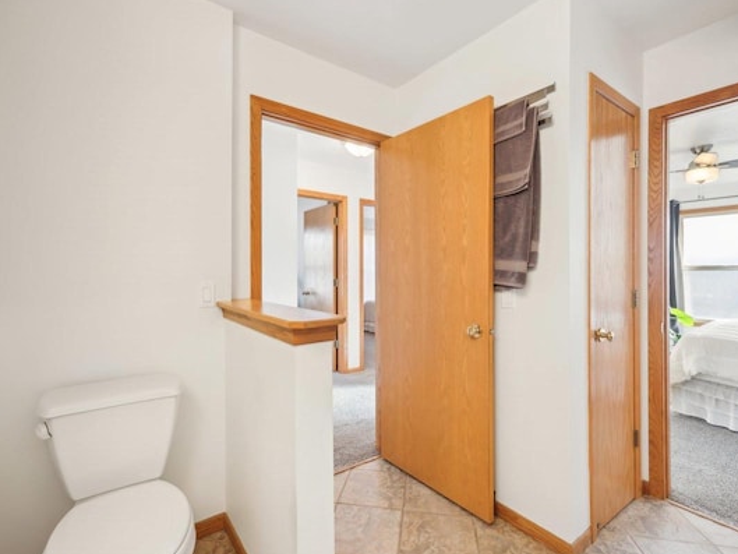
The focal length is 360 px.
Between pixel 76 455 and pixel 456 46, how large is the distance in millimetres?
2477

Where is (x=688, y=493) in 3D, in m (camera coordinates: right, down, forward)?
(1.75, 1.18, 1.91)

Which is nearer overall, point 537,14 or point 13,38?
point 13,38

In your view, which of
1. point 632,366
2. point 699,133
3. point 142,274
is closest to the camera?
point 142,274

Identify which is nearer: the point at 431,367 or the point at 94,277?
the point at 94,277

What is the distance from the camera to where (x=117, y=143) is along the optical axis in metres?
1.50

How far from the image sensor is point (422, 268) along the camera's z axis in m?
2.05

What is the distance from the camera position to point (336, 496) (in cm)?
198

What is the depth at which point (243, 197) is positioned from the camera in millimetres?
1839

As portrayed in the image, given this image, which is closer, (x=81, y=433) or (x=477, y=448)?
(x=81, y=433)

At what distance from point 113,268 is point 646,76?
280 cm

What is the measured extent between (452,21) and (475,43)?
0.67ft

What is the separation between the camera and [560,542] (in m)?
1.52

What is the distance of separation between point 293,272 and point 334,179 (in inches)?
51.2

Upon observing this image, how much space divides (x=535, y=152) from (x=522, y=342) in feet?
2.87

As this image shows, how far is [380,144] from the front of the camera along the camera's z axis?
2.37 m

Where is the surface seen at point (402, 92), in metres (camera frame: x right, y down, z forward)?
(0.23, -1.22, 2.40)

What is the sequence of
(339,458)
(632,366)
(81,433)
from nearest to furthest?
(81,433), (632,366), (339,458)

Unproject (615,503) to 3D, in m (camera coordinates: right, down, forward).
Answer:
(1.23, 1.12, 1.74)

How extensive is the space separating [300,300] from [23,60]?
408 cm

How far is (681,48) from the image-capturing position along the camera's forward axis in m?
1.82

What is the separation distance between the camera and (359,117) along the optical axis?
2272mm

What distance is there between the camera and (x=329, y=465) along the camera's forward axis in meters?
1.12
